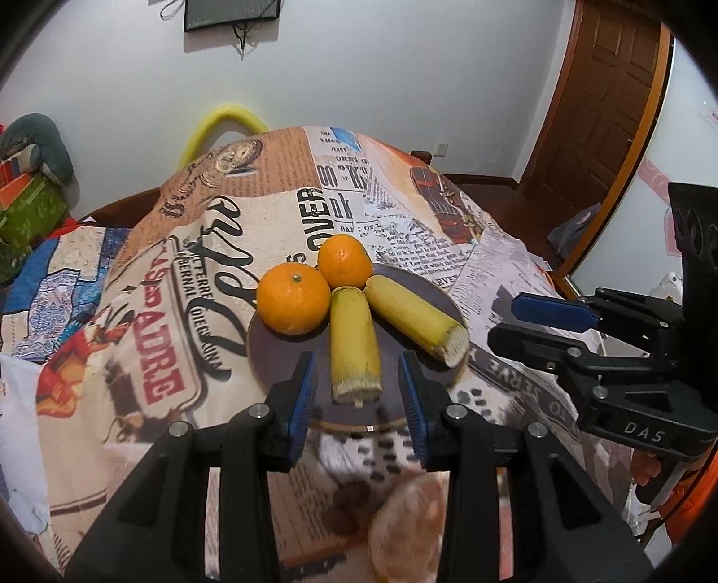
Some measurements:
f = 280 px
Estimate the distance from the camera to the dark round plate near (287, 359). Answer in mm.
Roughly 220 mm.

Tell me how far into the scene the spot at pixel (409, 112) sits, measured from the camera. Answer in mm.
Roughly 1291 mm.

How far would I have to move to get from the dark round plate near (287, 359) to the spot at pixel (273, 221) in a straight line? Answer in mm.
Roughly 207 mm.

How far is the spot at pixel (518, 129) from where the picture was taken? Answer in mm.
Roughly 1589 mm.

